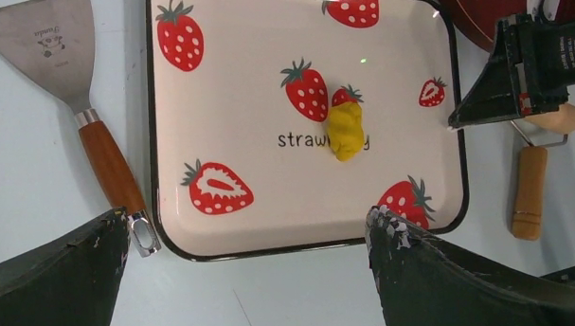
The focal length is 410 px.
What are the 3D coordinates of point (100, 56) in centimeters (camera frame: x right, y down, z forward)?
(-15.5, -8.9, 32.5)

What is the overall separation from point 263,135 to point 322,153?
6.6 cm

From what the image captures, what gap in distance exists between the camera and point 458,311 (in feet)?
0.29

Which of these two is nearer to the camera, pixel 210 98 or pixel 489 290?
pixel 489 290

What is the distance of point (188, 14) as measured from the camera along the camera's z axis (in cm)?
36.2

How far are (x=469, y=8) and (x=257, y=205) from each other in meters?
0.38

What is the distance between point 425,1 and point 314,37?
0.16m

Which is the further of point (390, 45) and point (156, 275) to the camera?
point (390, 45)

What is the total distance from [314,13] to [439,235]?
28.1 centimetres

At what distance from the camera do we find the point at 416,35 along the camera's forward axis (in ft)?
1.60

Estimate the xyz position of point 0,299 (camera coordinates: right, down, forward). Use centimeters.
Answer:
(-5.2, 2.5, 6.9)

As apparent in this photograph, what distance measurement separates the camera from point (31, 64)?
0.976 ft

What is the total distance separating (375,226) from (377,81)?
13.37 inches

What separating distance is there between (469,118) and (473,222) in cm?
12.6

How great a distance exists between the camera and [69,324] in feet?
0.32

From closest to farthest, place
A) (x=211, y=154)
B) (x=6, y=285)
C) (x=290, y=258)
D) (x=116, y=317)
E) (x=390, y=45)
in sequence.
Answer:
(x=6, y=285), (x=116, y=317), (x=211, y=154), (x=290, y=258), (x=390, y=45)

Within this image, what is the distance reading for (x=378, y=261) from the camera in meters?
0.14

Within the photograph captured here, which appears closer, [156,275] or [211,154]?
[156,275]

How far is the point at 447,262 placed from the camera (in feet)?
0.32

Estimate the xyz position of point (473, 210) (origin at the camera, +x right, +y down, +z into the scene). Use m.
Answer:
(0.220, 0.057, 0.508)

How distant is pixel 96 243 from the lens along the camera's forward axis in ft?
0.37

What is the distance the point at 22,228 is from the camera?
28.9 centimetres

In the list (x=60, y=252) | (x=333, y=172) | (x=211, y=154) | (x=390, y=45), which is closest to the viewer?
(x=60, y=252)
